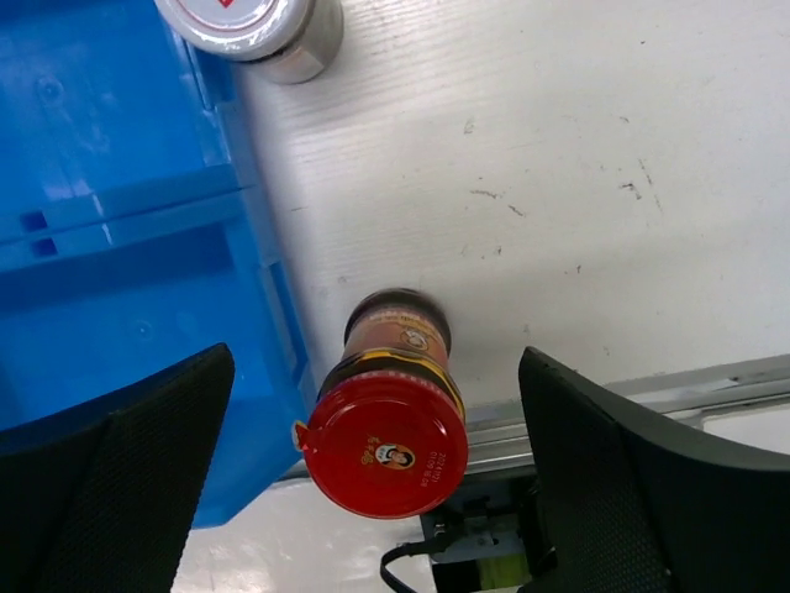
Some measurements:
> Estimate how far from the lens the cap at (385, 447) is. Give it in inches.
7.3 in.
> Tell me the sideways distance I'd have to cover to line up with the cap at (385, 447). Give it in inches.
0.1 in right.
